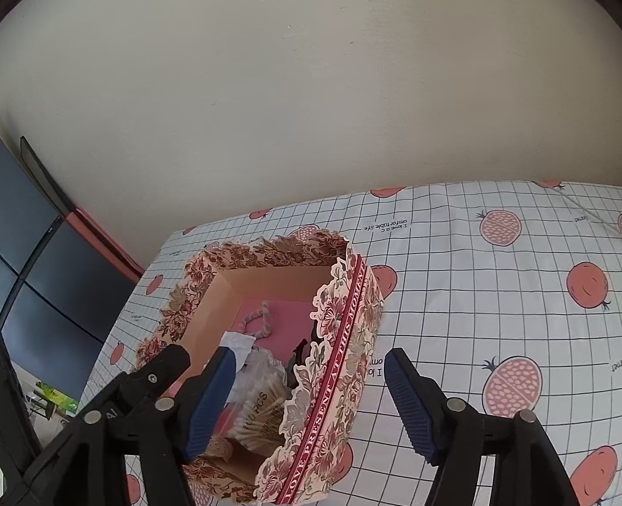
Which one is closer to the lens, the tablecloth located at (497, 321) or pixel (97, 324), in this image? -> the tablecloth located at (497, 321)
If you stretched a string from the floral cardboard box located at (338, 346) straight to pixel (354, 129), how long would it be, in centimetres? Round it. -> about 39 centimetres
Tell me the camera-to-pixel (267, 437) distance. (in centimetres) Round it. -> about 18 centimetres
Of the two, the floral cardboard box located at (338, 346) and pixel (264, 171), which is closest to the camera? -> the floral cardboard box located at (338, 346)
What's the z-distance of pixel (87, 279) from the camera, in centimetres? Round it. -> about 109 centimetres
